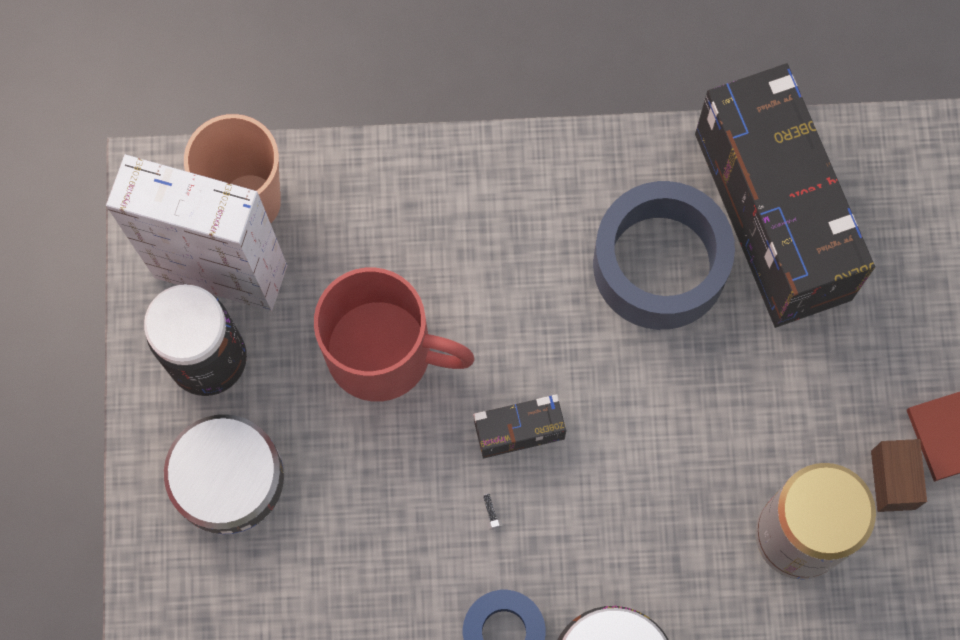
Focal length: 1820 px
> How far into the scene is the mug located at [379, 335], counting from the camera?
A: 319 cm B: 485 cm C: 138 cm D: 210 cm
C
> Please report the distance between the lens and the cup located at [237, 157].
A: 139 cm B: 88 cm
A
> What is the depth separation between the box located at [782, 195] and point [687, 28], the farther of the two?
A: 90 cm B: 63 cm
A
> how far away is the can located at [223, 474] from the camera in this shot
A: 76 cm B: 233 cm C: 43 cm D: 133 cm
D
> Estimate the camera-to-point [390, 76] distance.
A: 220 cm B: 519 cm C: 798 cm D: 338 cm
A
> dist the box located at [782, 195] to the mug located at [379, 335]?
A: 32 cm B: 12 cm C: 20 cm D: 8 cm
A
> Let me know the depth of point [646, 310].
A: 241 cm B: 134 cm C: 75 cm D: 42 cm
B
